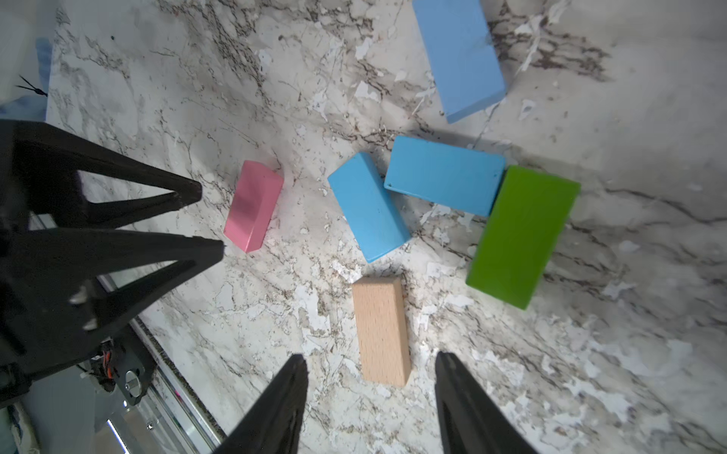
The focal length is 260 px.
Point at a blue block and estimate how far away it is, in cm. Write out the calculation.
Pixel: (450, 175)
Opposite edges: (390, 162), (498, 187)
Span in the image = sqrt((498 - 390)^2 + (187 - 162)^2) = 111 px
True span ≈ 5.7 cm
Depth = focal length * true span / span in the image = 260 * 5.7 / 111 = 13.4 cm
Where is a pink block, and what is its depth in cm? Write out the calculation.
Pixel: (261, 183)
Opposite edges: (238, 246), (265, 166)
Span in the image = sqrt((265 - 238)^2 + (246 - 166)^2) = 84 px
True span ≈ 6.3 cm
Depth = focal length * true span / span in the image = 260 * 6.3 / 84 = 19.5 cm
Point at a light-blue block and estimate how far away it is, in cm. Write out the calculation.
Pixel: (372, 215)
Opposite edges: (345, 162), (390, 251)
Span in the image = sqrt((390 - 345)^2 + (251 - 162)^2) = 100 px
True span ≈ 5.8 cm
Depth = focal length * true span / span in the image = 260 * 5.8 / 100 = 15.1 cm
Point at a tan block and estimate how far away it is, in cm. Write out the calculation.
Pixel: (377, 292)
Opposite edges: (375, 278), (388, 384)
Span in the image = sqrt((388 - 375)^2 + (384 - 278)^2) = 107 px
True span ≈ 6.3 cm
Depth = focal length * true span / span in the image = 260 * 6.3 / 107 = 15.3 cm
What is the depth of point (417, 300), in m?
0.16
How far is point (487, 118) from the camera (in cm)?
13.7
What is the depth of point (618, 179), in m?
0.12
